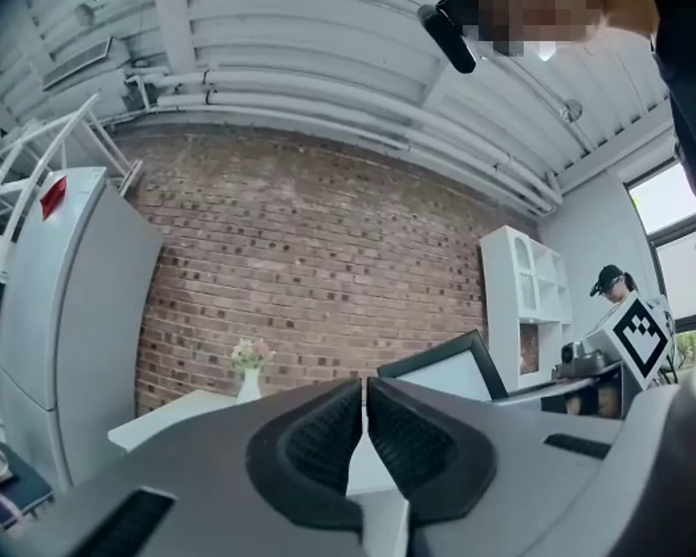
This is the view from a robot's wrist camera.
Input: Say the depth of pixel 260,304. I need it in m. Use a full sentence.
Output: Seen from the camera, pixel 260,304 lies at a depth of 1.046 m.
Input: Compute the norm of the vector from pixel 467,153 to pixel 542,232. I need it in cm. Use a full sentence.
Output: The real-world distance between pixel 467,153 and pixel 542,232 is approximately 166.1 cm.
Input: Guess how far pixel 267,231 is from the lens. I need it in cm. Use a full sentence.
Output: From the lens, pixel 267,231 is about 116.0 cm away.
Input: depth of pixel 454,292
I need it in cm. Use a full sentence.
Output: The distance from the camera to pixel 454,292 is 135.0 cm.
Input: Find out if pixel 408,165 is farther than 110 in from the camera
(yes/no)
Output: No
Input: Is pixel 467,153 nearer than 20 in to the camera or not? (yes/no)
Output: No
